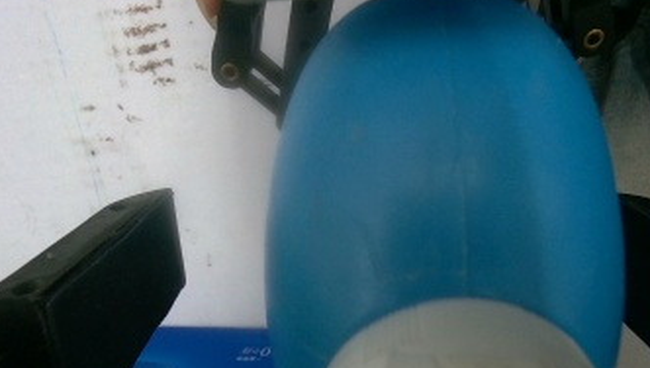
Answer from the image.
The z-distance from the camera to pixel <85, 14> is 0.278 m.
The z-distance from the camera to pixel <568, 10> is 0.101 m.
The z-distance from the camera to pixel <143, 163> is 0.307 m.
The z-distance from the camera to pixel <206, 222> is 0.316 m.
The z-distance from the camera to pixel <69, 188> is 0.320 m.
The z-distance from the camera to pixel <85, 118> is 0.301 m.
